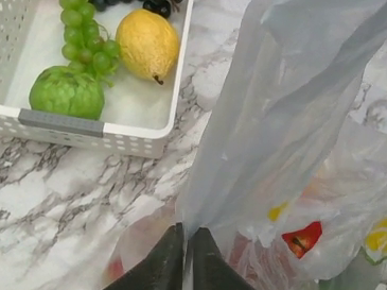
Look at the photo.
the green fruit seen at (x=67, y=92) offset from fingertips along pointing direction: 10.0 inches.
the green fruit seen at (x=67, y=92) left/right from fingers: Left 5.2 inches.
